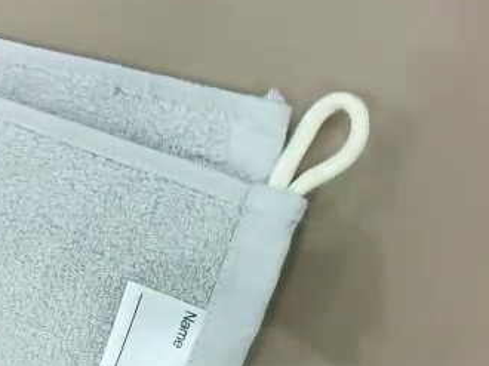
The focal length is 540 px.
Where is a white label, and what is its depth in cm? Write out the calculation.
Position in the image: (153, 332)
Edges: (112, 325), (188, 355)
Size in the image = sqrt((188 - 112)^2 + (355 - 325)^2) = 82 px
Physical size: about 2.7 cm
Depth = focal length * physical size / size in the image = 540 * 2.7 / 82 = 17.8 cm
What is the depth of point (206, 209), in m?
0.16
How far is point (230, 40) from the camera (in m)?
0.16
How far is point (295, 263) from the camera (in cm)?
16.4
